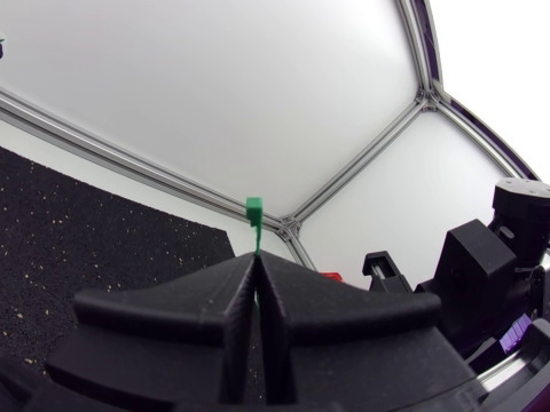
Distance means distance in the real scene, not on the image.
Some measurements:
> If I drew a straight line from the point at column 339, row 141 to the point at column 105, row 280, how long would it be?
around 73.9 centimeters
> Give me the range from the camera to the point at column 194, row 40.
around 38.7 centimeters
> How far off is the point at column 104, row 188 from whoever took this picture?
around 40.6 centimeters
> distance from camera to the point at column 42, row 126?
around 30.8 centimeters
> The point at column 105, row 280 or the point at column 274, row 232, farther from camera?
the point at column 274, row 232
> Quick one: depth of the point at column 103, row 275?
around 28.9 centimeters
